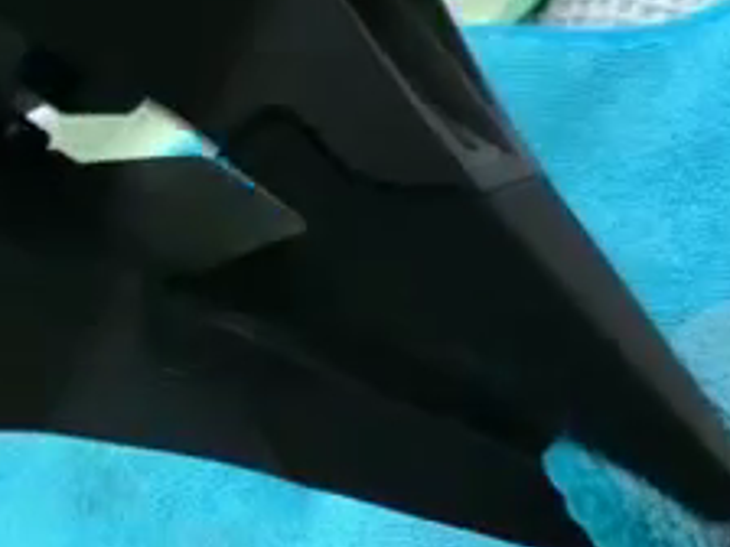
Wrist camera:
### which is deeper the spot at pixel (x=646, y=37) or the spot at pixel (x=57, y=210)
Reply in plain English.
That's the spot at pixel (x=646, y=37).

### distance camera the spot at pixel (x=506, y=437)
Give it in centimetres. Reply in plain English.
9.3 centimeters from the camera.

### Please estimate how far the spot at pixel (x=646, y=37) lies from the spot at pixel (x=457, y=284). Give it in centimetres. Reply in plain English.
My estimate is 21.8 centimeters.

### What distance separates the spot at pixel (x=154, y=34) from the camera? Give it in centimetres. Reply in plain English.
8.5 centimeters.

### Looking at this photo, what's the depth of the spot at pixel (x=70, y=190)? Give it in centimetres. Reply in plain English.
Approximately 10.0 centimeters.

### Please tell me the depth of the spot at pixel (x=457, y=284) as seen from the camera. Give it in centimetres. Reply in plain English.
8.8 centimeters from the camera.

